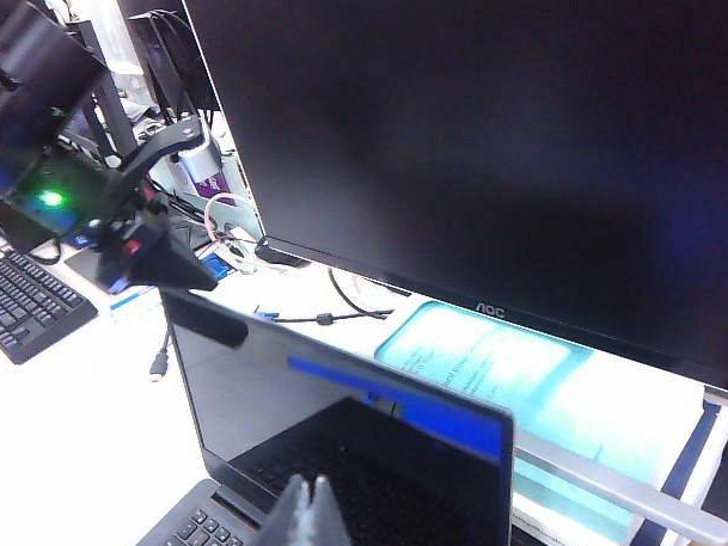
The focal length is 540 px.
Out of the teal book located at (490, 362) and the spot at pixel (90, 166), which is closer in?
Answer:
the spot at pixel (90, 166)
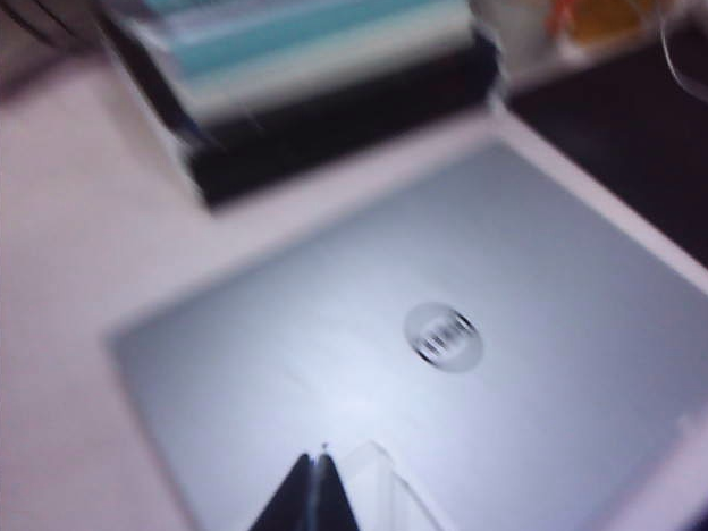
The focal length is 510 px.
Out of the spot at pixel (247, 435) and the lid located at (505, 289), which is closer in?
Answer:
the spot at pixel (247, 435)
